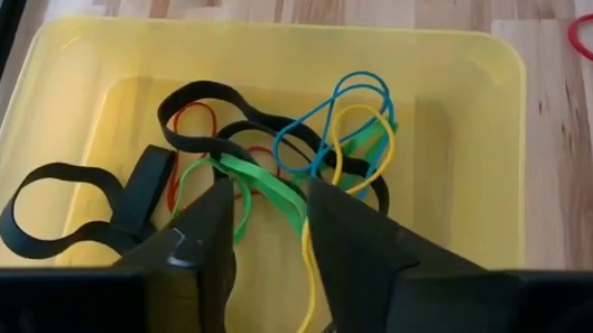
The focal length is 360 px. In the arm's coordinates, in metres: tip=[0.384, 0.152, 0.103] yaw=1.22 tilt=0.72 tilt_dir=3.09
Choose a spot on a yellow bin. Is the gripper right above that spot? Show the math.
Yellow bin: pixel (466, 142)
Spot straight below the gripper: (311, 227)
Gap right in the image ~ 0.090 m
Gap up in the image ~ 0.044 m
Image right, in the arm's axes = (cos(yaw), sin(yaw)) = (cos(1.22), sin(1.22)) = (0.344, 0.939)
Image up, in the arm's axes = (-sin(yaw), cos(yaw)) = (-0.939, 0.344)
Move = gap right * image right + gap up * image up = 0.090 * (0.344, 0.939) + 0.044 * (-0.939, 0.344) = (-0.010, 0.100) m
Target = tip + move = (0.384, 0.152) + (-0.010, 0.100) = (0.374, 0.252) m
Length of the move = sqrt((-0.010)**2 + 0.100**2) = 0.100 m
Lined up (within 0.02 m)? 0.100 >= 0.02, so no
